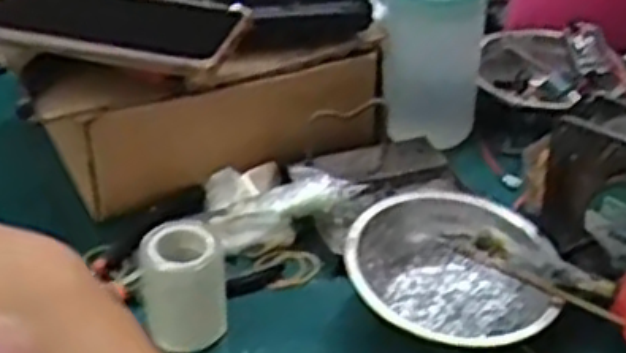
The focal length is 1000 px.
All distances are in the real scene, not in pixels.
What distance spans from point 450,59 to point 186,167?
0.210 meters

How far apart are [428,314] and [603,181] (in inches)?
5.10

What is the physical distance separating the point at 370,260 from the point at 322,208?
0.063 metres

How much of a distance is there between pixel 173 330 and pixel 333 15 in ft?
0.864

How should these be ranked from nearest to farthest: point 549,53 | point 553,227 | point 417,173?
1. point 553,227
2. point 417,173
3. point 549,53

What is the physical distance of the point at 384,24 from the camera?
725 mm

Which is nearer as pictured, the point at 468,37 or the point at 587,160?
the point at 587,160

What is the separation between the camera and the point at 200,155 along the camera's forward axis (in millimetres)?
733

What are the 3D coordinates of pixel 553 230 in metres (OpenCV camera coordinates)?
(0.150, 0.034, 0.615)

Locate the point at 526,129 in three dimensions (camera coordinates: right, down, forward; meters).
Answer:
(0.164, -0.037, 0.761)

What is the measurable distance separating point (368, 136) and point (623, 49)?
257 mm

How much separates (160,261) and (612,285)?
0.258 meters

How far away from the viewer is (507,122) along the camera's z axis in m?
0.766

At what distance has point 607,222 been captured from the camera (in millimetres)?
589

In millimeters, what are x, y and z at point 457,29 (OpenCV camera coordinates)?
(104, -106, 715)

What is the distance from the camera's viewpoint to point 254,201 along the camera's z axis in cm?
66.9

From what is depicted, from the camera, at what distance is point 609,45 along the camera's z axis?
831 millimetres

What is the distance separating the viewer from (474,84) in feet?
2.512

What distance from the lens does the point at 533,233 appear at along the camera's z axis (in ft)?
2.028

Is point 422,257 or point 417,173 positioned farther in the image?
point 417,173

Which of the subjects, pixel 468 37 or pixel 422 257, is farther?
pixel 468 37

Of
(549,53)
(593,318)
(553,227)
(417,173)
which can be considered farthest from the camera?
(549,53)

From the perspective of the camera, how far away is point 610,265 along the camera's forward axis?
602mm
